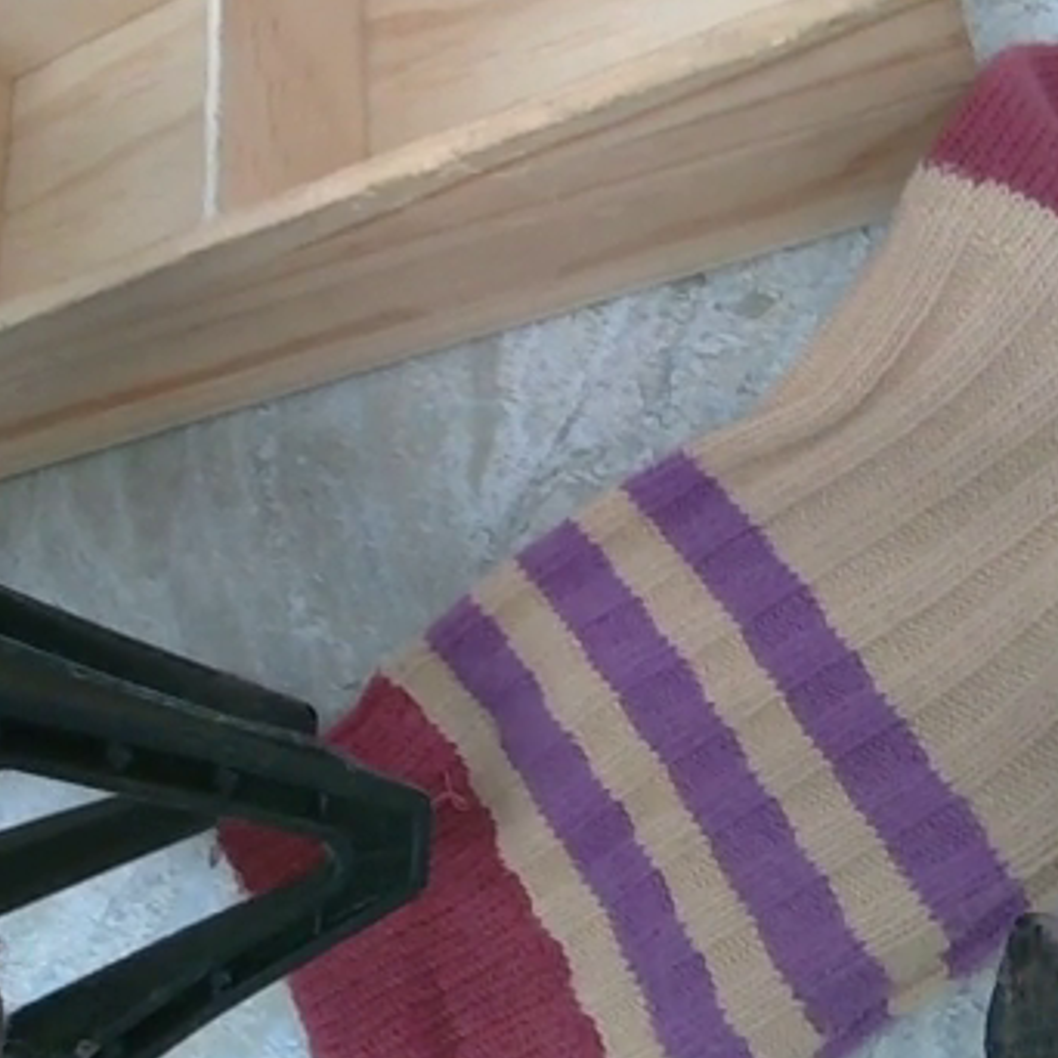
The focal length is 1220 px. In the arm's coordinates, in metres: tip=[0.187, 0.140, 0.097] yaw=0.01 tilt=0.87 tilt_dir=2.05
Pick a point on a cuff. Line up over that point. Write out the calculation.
Cuff: pixel (487, 1037)
Where the gripper would land: (782, 954)
Gap right in the image ≈ -0.046 m
Gap up in the image ≈ -0.012 m
Image right, in the arm's axes = (cos(yaw), sin(yaw)) = (cos(0.01), sin(0.01)) = (1.000, 0.010)
Image up, in the arm's axes = (-sin(yaw), cos(yaw)) = (-0.010, 1.000)
Move = gap right * image right + gap up * image up = -0.046 * (1.000, 0.010) + (-0.012) * (-0.010, 1.000) = (-0.046, -0.012) m
Goal = tip + move = (0.187, 0.140) + (-0.046, -0.012) = (0.141, 0.128) m
Length of the move = sqrt((-0.046)^2 + (-0.012)^2) = 0.048 m
Lined up before the move (within 0.02 m)? 0.048 >= 0.02, so no
